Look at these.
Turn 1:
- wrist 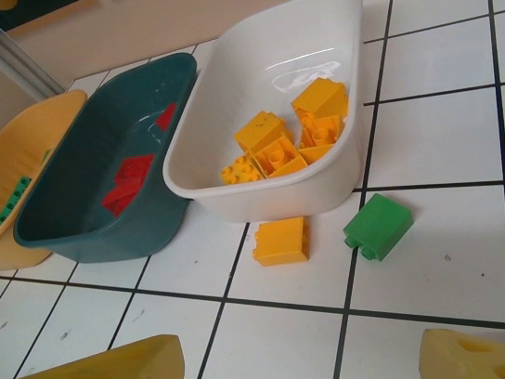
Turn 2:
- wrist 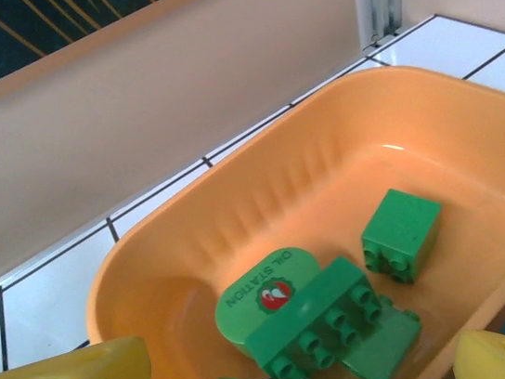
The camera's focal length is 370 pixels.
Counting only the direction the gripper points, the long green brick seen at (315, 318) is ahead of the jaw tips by 6.4 cm.
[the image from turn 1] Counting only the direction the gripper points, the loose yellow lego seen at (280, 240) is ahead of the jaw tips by 17.3 cm.
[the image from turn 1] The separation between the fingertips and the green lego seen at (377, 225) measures 17.3 cm.
